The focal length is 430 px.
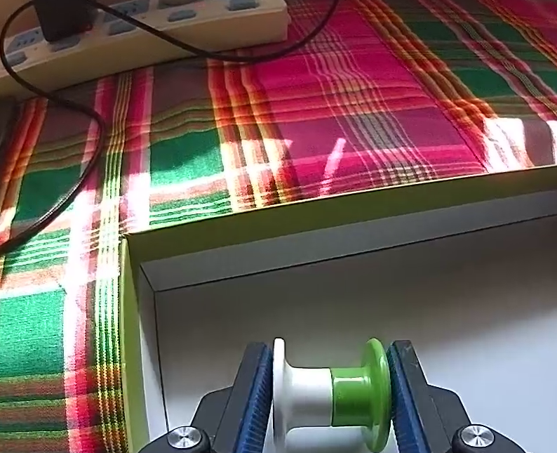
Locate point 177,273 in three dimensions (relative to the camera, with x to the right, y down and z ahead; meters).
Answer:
(-0.036, 0.016, 0.151)

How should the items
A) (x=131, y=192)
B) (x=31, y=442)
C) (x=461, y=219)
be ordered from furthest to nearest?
(x=131, y=192), (x=461, y=219), (x=31, y=442)

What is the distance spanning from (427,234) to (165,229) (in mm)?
99

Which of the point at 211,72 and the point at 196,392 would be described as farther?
the point at 211,72

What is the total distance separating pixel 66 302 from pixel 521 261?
189 mm

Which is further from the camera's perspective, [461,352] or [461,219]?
[461,219]

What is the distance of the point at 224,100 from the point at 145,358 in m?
0.156

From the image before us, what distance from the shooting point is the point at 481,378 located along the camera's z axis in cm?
13.2

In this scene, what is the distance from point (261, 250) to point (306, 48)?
182mm

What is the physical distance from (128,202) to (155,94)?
0.293 feet

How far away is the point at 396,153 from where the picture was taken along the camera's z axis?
20.3 cm

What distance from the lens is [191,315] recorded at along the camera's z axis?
0.151 metres

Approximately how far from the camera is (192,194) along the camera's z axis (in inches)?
7.48

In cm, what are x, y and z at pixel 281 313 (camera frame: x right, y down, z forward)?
(0.1, 3.1, 15.1)

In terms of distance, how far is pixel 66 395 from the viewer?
0.136 metres

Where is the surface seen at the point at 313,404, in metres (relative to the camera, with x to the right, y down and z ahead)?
(0.008, 0.044, 0.102)

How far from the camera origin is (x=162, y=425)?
4.77 inches

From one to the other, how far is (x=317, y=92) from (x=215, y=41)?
8.5 centimetres

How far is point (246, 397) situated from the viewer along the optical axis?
0.300ft

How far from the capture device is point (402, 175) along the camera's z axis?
7.54 inches

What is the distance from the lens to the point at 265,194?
7.39 inches

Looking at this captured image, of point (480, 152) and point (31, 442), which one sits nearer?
point (31, 442)

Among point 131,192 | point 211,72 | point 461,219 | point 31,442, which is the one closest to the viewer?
point 31,442
